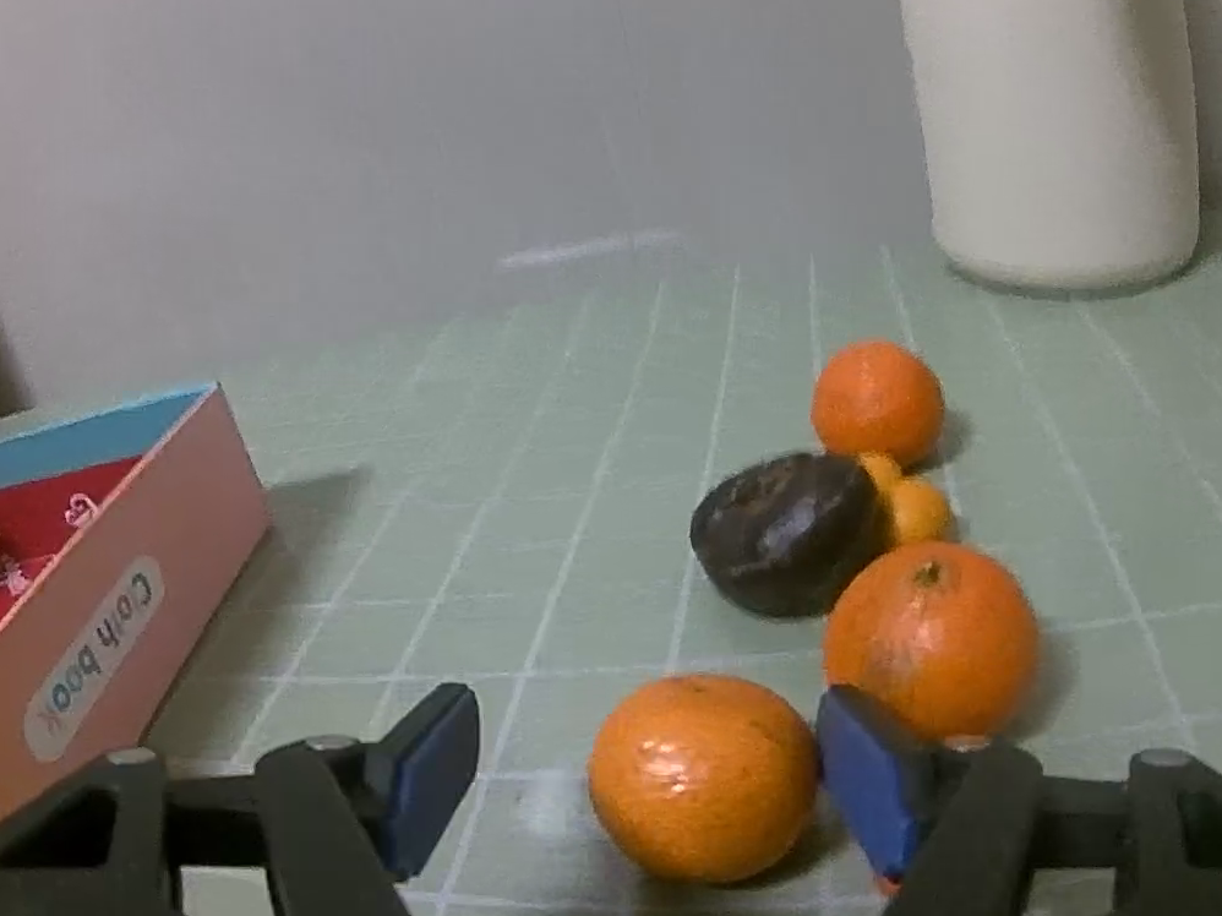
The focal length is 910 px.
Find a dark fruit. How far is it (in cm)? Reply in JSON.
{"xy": [783, 536], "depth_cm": 21.0}
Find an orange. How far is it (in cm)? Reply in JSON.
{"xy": [702, 764], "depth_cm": 14.5}
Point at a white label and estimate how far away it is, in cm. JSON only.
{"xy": [61, 703], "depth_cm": 19.7}
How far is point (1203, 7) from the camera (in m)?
0.380
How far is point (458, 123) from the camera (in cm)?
49.7
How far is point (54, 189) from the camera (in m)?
0.565
